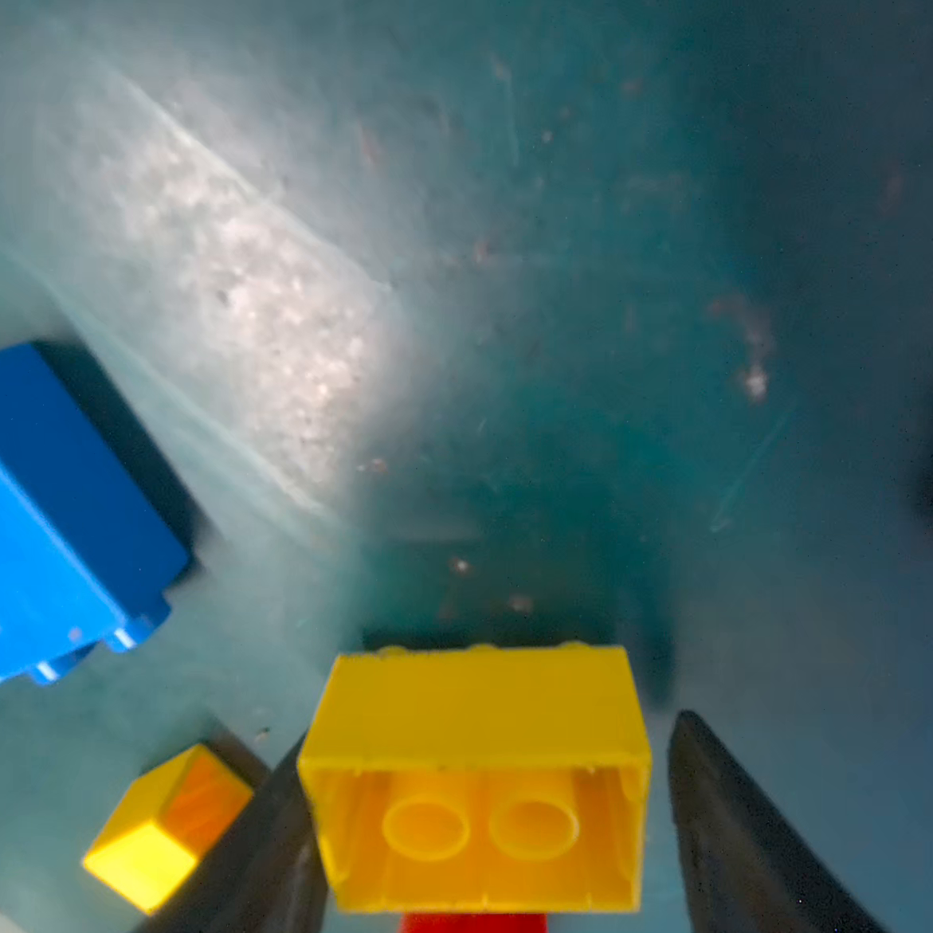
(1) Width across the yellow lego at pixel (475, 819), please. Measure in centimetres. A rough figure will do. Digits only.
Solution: 5
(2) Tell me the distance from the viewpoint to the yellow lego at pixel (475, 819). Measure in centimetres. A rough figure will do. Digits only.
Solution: 8
